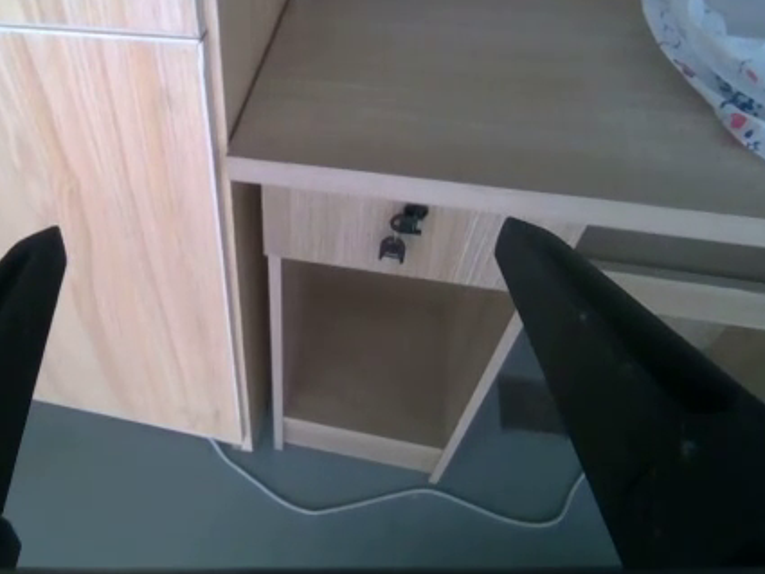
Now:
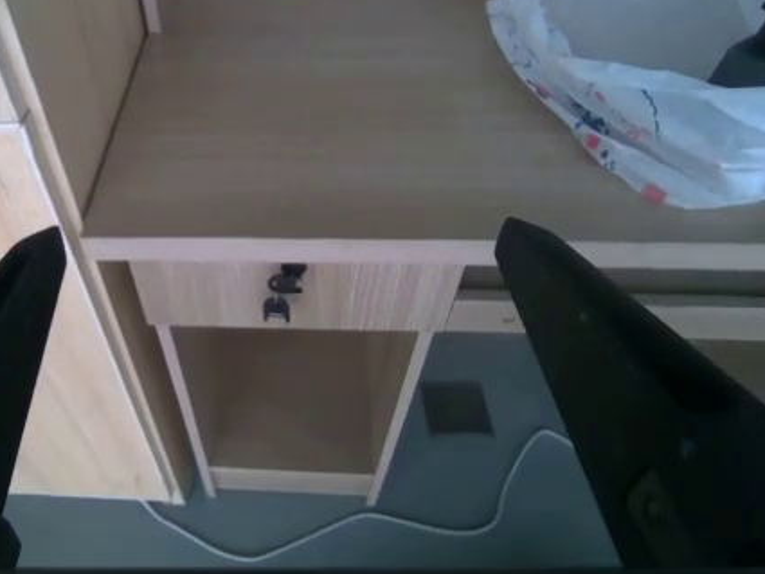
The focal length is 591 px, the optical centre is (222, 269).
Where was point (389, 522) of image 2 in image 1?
[450, 502]
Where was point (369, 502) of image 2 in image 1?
[432, 480]
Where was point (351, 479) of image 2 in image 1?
[419, 452]
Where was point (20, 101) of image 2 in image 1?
[203, 20]
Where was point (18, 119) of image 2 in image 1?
[199, 36]
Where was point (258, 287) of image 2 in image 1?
[378, 225]
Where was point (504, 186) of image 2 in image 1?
[636, 156]
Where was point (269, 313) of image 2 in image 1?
[384, 253]
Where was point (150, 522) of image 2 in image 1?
[217, 463]
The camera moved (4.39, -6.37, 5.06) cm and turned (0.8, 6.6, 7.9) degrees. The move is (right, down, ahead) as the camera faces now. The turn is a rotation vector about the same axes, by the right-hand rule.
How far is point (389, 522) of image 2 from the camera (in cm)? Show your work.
In image 1: (450, 502)
Lens distortion: small
With the camera's turn undone = (450, 502) rotated by (-0.8, -6.6, -7.9) degrees = (405, 474)
Shift in y = 474 - 522 = -48 px
Pixels from centre = 474 - 269 = 205 px
Depth = (focal length * move down - pixels from centre * move ahead) / shift = (591 * (-6.37) - 205 * 5.06) / (-48) = (-3764.67 - 1037.3) / (-48) = -4801.97 / (-48) = 100.0 cm
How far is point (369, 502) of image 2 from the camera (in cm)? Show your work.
In image 1: (432, 480)
Lens distortion: small
With the camera's turn undone = (432, 480) rotated by (-0.8, -6.6, -7.9) degrees = (385, 456)
Shift in y = 456 - 502 = -46 px
Pixels from centre = 456 - 269 = 187 px
Depth = (focal length * move down - pixels from centre * move ahead) / shift = (591 * (-6.37) - 187 * 5.06) / (-46) = (-3764.67 - 946.22) / (-46) = -4710.89 / (-46) = 102.4 cm
